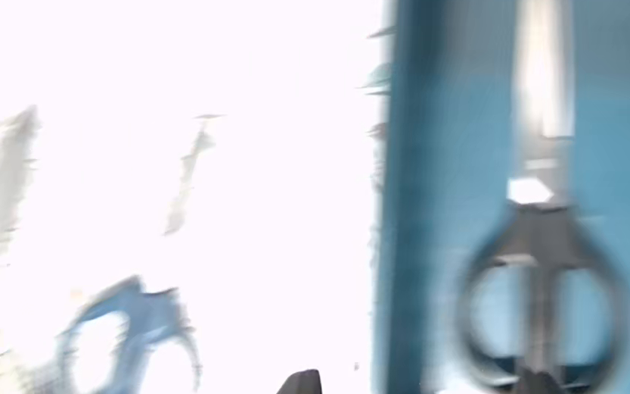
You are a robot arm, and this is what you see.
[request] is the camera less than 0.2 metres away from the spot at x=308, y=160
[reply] no
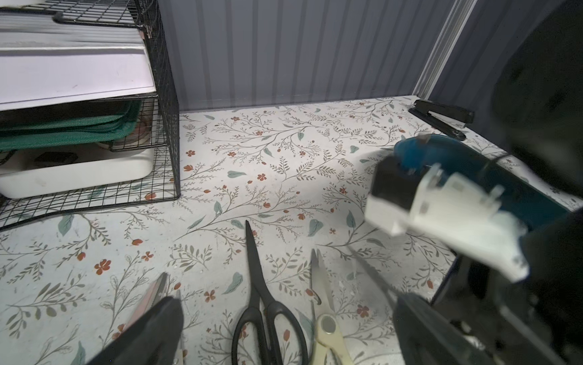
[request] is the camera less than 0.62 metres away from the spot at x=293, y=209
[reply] yes
